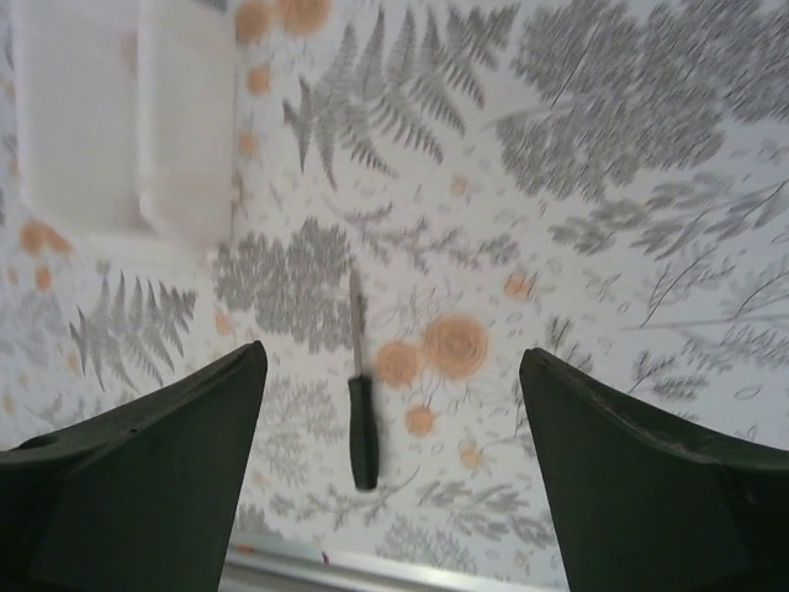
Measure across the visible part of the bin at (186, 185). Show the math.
Actual span ≈ 13.4 cm
Opposite edges: (17, 133), (233, 131)
Apparent span = √((233 − 17)² + (133 − 131)²) = 216 px
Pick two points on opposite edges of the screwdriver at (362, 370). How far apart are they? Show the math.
Actual span ≈ 12.8 cm
Opposite edges: (361, 291), (365, 491)
Apparent span = √((365 − 361)² + (491 − 291)²) = 200 px
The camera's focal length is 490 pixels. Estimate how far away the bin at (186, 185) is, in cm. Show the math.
Distance = focal length × actual span ÷ apparent span = 490 × 13.4 ÷ 216 = 30.4 cm
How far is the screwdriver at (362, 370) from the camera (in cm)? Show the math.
Distance = focal length × actual span ÷ apparent span = 490 × 12.8 ÷ 200 = 31.4 cm
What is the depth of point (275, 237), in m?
0.336
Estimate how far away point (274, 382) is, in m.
0.350
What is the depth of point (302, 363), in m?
0.338
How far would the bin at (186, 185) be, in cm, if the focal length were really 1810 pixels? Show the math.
Distance = focal length × actual span ÷ apparent span = 1810 × 13.4 ÷ 216 = 112.3 cm
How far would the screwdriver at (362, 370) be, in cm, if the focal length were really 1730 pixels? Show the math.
Distance = focal length × actual span ÷ apparent span = 1730 × 12.8 ÷ 200 = 110.7 cm
